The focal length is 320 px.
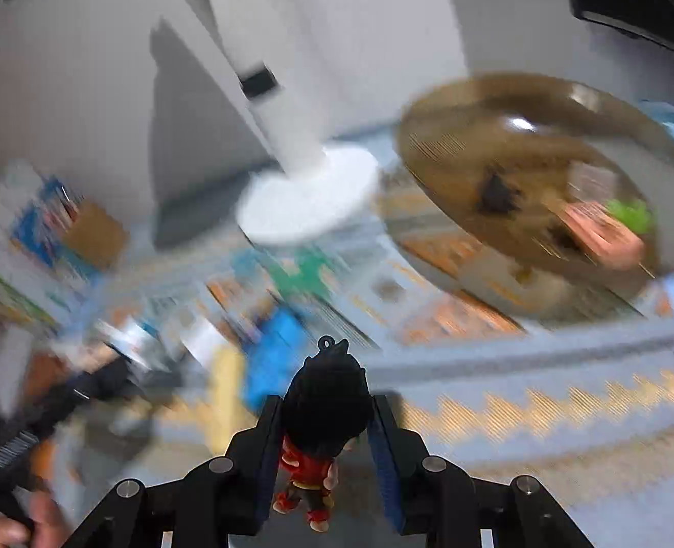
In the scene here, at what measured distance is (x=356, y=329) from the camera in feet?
0.707

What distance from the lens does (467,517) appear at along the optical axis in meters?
0.049

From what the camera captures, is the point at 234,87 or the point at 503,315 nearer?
the point at 503,315

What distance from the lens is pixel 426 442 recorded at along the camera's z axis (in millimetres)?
153

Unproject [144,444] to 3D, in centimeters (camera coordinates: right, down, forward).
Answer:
(-17.5, 14.8, 21.4)

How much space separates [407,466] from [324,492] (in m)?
0.059

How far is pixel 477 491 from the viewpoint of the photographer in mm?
61

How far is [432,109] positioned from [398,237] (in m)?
0.129

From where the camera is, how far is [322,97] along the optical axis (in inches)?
13.07

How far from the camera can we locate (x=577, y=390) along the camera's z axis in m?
0.135

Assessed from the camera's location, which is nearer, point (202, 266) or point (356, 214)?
point (356, 214)

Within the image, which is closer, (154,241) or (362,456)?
(362,456)

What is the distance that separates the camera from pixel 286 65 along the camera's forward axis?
0.980 feet

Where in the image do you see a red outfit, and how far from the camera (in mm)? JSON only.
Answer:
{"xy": [308, 470], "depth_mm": 106}

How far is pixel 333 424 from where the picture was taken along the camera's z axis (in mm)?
104

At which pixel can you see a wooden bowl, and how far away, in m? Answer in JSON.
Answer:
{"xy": [446, 130], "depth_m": 0.265}

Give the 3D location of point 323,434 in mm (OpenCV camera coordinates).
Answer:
(-5, 58, 104)

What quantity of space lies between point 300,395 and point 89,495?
32.8 centimetres

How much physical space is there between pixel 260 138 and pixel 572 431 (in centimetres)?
43.7
